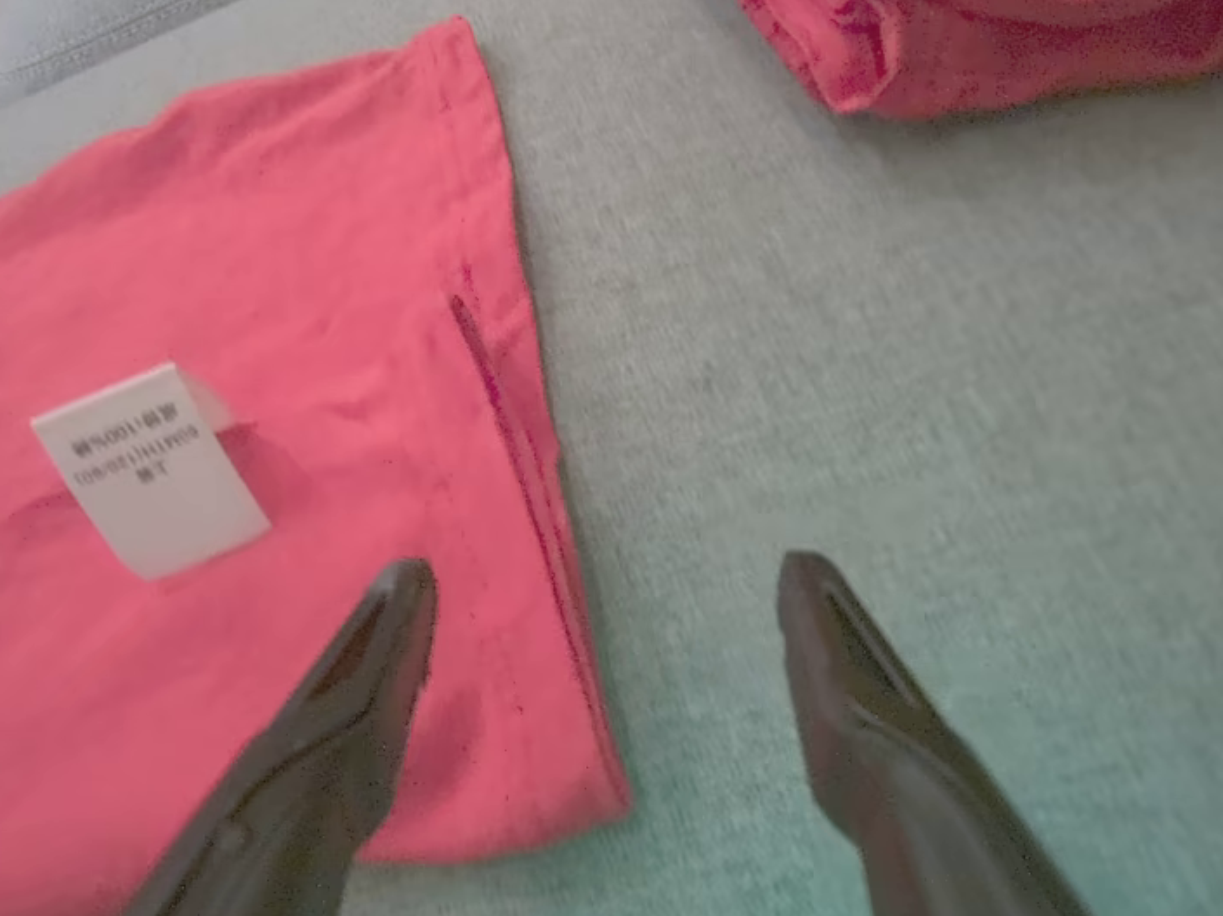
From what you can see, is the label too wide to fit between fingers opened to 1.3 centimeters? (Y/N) Y
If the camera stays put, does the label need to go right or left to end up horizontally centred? right
